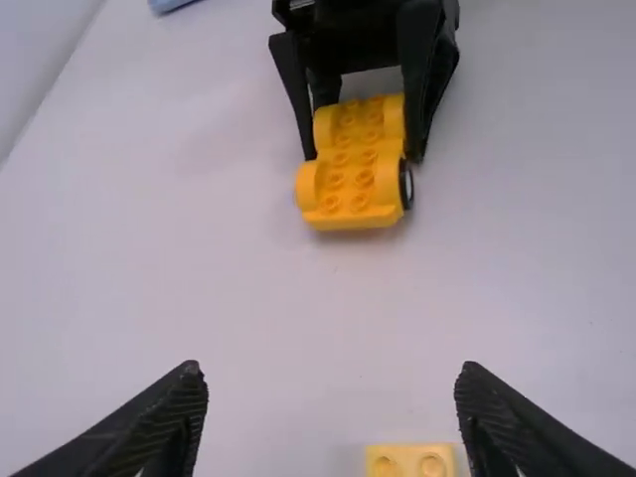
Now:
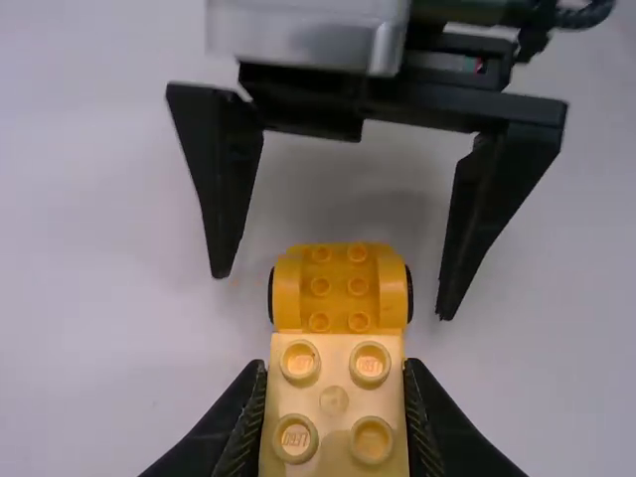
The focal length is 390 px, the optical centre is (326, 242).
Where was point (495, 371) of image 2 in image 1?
[512, 192]
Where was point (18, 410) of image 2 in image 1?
[170, 285]
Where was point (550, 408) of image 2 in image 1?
[563, 208]
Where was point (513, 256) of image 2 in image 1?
[524, 108]
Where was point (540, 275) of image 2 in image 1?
[550, 116]
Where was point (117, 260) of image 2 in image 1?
[216, 188]
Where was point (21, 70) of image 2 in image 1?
[135, 91]
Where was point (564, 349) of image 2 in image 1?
[576, 164]
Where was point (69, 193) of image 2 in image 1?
[178, 156]
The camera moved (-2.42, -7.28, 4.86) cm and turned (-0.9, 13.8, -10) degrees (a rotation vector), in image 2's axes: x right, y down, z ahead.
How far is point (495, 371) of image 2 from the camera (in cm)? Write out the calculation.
In image 1: (512, 192)
Lens distortion: small
With the camera's turn undone = (512, 192) rotated by (0.9, -13.8, 10) degrees = (413, 213)
Disparity in y = 213 − 371 = -158 px
Pixels from centre = 213 − 242 = -29 px
Depth = (focal length × move down − pixels from centre × move ahead) ÷ disparity = (390 × (-7.28) − (-29) × 4.86) ÷ (-158) = (-2839.2 − (-140.94)) ÷ (-158) = -2698.26 ÷ (-158) = 17.1 cm
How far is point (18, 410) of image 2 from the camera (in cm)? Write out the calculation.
In image 1: (170, 285)
Lens distortion: small
With the camera's turn undone = (170, 285) rotated by (0.9, -13.8, 10) degrees = (42, 244)
Disparity in y = 244 − 410 = -166 px
Pixels from centre = 244 − 242 = 2 px
Depth = (focal length × move down − pixels from centre × move ahead) ÷ disparity = (390 × (-7.28) − 2 × 4.86) ÷ (-166) = (-2839.2 − 9.72) ÷ (-166) = -2848.92 ÷ (-166) = 17.2 cm
